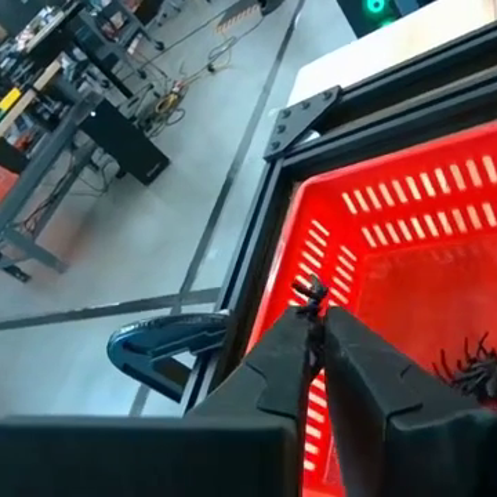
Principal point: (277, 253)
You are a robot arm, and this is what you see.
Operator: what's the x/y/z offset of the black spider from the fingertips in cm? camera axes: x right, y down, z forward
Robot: (7.5, 3.2, 7.0)
